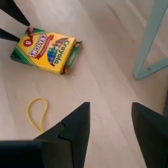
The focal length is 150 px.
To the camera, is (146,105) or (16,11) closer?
(146,105)

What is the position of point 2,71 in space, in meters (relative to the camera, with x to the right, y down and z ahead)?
(-0.145, -0.022, 0.284)

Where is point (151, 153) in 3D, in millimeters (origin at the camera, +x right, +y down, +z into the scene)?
(35, 36, 74)

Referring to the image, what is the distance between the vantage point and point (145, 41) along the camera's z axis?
0.532ft

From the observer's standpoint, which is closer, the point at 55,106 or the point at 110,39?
the point at 55,106

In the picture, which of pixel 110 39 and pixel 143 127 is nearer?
pixel 143 127

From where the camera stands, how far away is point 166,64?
0.243 metres

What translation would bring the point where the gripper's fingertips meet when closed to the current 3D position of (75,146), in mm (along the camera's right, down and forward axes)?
(-25, 8, -44)

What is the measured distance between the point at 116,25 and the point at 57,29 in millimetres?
118

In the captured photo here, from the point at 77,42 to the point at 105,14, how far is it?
0.289 feet

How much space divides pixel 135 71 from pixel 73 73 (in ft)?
0.342

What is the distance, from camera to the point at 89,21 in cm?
30.3

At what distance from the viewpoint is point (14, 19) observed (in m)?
0.329

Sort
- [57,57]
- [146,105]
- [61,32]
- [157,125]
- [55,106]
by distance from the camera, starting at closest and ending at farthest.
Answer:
1. [157,125]
2. [146,105]
3. [55,106]
4. [57,57]
5. [61,32]

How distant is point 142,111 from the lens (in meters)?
0.085

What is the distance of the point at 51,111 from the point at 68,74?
67 mm

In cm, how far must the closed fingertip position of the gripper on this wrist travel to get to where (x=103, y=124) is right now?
12.4

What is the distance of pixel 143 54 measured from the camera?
0.180 meters

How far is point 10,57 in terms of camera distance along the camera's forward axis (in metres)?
0.283

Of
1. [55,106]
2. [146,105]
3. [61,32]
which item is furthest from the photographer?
[61,32]

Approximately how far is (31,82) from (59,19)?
0.469 feet

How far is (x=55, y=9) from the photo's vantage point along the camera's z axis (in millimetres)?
327

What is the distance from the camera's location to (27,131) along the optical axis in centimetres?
23.6

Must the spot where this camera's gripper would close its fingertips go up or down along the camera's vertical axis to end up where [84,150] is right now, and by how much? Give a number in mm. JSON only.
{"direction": "down", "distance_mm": 18}

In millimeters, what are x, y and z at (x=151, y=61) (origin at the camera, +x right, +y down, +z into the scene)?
(117, -38, 251)

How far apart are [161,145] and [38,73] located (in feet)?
0.792

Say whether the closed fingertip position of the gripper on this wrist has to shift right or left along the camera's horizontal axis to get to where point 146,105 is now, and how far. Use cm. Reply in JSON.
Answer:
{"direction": "right", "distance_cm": 7.5}
